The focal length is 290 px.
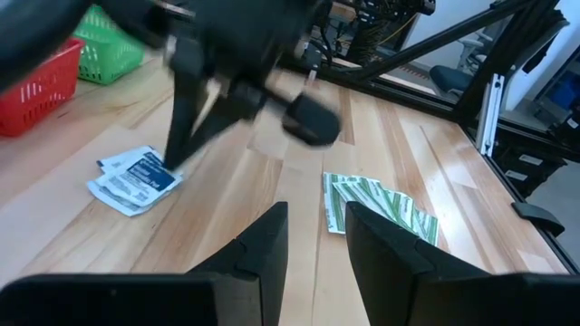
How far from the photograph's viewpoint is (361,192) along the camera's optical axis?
1.001 ft

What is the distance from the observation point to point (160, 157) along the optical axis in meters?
0.27

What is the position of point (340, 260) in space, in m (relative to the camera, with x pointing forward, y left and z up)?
(0.235, -0.039, -0.076)

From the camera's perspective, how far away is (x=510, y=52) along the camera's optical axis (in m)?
0.49

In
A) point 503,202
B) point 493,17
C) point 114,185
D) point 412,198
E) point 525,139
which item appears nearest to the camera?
point 114,185

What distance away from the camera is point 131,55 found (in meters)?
0.37

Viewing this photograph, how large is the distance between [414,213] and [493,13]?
1.283 ft

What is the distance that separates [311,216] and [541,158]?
0.58 m

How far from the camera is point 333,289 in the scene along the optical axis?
213 millimetres

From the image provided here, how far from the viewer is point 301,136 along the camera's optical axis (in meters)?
0.21

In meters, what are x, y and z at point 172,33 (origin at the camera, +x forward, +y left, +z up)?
(0.199, 0.081, 0.090)

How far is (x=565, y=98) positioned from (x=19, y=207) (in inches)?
179.16

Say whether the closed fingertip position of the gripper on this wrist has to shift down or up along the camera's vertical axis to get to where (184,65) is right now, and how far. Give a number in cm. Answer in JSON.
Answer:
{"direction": "up", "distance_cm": 8.7}

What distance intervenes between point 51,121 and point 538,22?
26.46 inches

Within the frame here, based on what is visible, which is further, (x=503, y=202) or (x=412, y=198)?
(x=503, y=202)

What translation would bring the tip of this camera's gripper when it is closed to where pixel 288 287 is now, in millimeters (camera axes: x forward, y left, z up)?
(95, 12, -66)

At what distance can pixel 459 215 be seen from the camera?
330mm

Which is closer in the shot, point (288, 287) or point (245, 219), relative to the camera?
point (288, 287)

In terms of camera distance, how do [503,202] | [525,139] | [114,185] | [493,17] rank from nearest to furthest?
[114,185]
[503,202]
[493,17]
[525,139]

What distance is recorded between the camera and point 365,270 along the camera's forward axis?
85mm

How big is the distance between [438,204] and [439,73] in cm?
247.6

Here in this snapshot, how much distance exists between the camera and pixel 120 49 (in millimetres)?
340

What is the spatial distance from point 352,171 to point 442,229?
112mm

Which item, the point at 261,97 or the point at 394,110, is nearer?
the point at 261,97

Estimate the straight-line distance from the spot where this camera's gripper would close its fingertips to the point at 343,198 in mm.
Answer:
188

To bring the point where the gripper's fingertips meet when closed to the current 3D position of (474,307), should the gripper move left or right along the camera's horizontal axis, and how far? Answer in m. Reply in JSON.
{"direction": "right", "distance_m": 0.017}

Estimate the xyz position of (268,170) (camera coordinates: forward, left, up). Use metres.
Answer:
(0.301, 0.024, -0.005)
